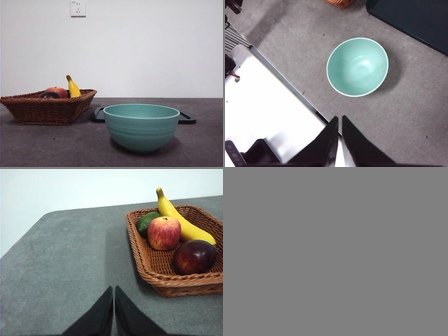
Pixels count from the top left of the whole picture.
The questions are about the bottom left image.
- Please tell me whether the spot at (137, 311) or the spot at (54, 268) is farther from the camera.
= spot at (54, 268)
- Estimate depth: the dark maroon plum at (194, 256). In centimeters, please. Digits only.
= 24.7
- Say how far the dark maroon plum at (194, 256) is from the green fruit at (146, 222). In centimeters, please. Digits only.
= 16.2
